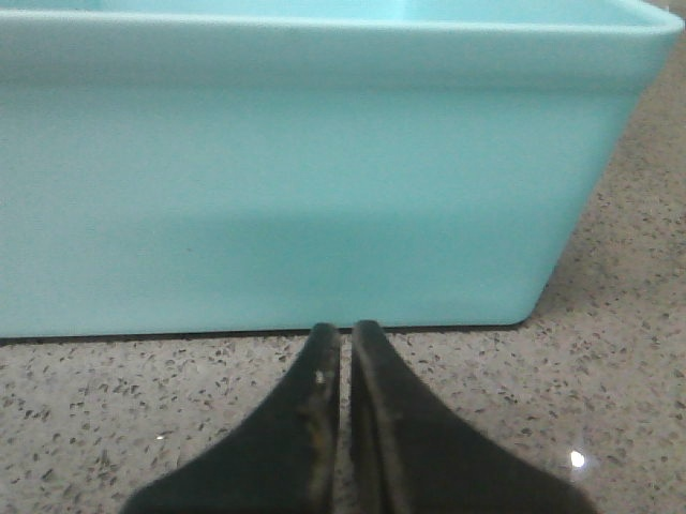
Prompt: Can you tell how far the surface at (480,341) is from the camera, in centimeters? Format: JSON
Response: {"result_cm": 18.3}

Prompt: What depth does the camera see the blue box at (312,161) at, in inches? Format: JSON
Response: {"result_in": 5.3}

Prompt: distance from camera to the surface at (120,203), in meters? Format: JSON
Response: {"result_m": 0.138}

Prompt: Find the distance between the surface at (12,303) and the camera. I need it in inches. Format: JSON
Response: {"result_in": 6.3}

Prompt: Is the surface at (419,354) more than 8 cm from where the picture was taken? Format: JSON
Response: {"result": true}

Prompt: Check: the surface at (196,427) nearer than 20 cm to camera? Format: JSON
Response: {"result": true}

